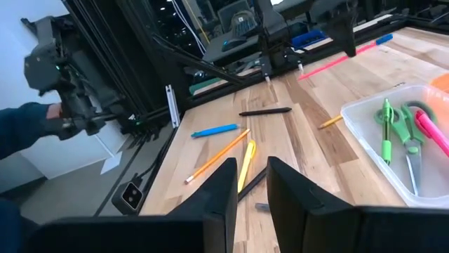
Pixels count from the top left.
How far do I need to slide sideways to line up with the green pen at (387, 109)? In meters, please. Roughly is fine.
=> Right by 0.24 meters
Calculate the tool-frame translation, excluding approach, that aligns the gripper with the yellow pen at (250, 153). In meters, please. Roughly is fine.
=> Right by 0.03 meters, down by 0.15 meters
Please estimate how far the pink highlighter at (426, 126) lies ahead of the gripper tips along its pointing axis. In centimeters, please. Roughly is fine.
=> 19 centimeters
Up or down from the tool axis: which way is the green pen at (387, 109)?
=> Down
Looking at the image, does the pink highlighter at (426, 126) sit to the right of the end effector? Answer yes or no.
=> Yes
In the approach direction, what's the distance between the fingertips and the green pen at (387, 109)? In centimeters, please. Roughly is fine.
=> 25 centimeters
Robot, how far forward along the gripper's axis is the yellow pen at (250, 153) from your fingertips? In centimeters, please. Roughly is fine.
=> 30 centimeters
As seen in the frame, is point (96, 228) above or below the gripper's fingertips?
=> Below
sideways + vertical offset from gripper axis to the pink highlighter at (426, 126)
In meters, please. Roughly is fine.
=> Right by 0.26 meters, down by 0.05 meters
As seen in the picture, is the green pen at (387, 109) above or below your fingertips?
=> Above
